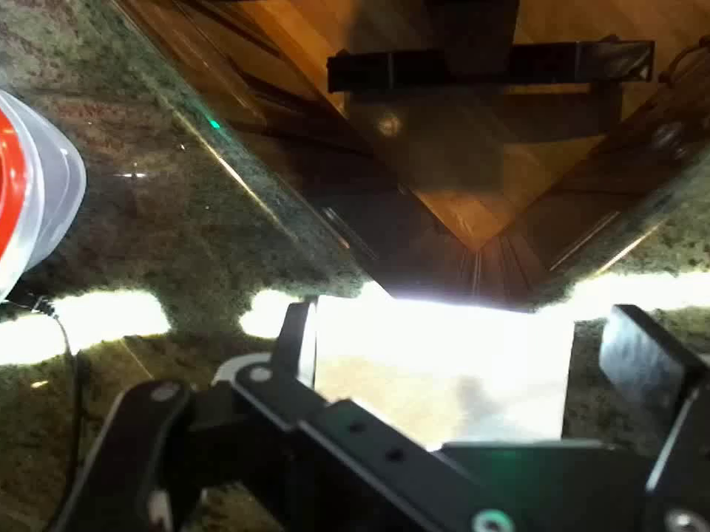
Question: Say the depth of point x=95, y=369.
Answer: 413 mm.

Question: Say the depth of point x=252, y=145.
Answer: 387 mm.

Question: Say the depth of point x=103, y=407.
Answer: 416 mm.

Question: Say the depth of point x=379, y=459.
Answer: 84 mm.

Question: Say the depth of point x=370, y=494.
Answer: 79 mm.

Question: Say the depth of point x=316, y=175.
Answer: 568 mm.

